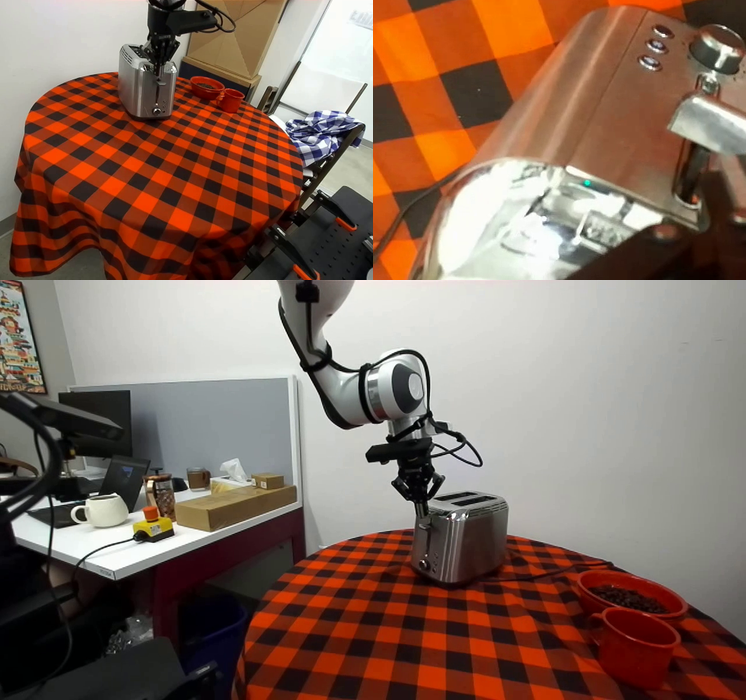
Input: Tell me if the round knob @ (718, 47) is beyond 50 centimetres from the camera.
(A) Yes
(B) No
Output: (B)
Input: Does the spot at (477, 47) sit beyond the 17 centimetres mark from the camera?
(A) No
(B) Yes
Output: (B)
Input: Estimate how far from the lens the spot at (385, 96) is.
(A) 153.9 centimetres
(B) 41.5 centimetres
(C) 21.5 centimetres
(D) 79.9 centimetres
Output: (B)
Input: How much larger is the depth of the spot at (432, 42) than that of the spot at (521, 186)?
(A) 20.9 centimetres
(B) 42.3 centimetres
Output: (A)
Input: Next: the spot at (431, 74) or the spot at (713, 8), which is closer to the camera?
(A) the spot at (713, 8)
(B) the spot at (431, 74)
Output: (A)
